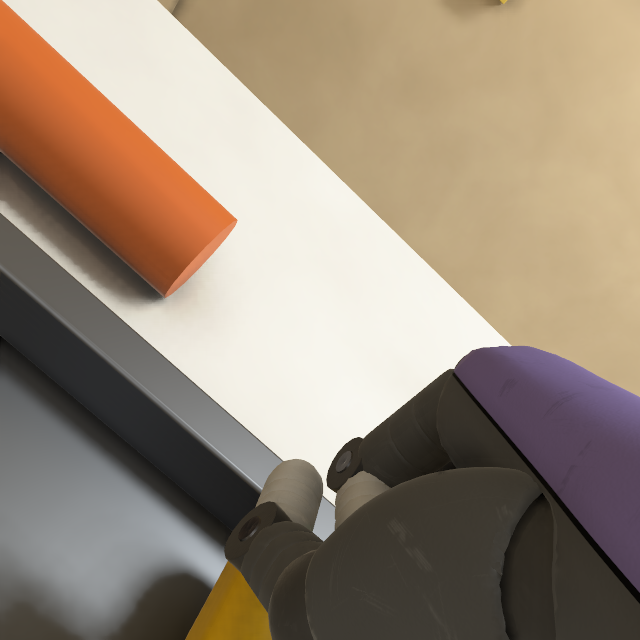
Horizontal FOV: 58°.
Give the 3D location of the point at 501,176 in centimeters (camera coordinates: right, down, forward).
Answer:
(51.3, -40.6, 163.0)

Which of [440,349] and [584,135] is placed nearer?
[440,349]

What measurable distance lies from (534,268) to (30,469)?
1716mm

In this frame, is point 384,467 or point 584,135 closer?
point 384,467

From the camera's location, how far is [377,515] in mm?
90

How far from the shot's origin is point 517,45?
1457mm

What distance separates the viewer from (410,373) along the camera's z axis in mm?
418

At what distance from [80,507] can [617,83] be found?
5.289 ft

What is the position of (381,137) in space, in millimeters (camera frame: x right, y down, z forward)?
(180, -534, 1685)

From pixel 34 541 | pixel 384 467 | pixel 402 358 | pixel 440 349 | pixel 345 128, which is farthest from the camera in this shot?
pixel 345 128

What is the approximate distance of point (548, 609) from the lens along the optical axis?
0.07m

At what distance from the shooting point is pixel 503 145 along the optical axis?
1587mm

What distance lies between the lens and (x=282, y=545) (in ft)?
0.40

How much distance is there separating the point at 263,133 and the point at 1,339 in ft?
1.04

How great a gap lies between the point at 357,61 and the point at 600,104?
64.6 centimetres

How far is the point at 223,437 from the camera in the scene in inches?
8.64

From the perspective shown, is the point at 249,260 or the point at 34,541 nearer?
the point at 34,541

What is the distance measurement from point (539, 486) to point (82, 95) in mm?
273

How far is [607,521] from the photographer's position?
65 mm

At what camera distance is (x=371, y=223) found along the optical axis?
0.51m

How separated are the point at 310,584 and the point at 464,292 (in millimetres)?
1814

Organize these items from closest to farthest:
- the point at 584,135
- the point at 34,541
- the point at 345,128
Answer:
the point at 34,541, the point at 584,135, the point at 345,128

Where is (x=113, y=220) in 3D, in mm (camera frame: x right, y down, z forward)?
(-98, -47, 274)
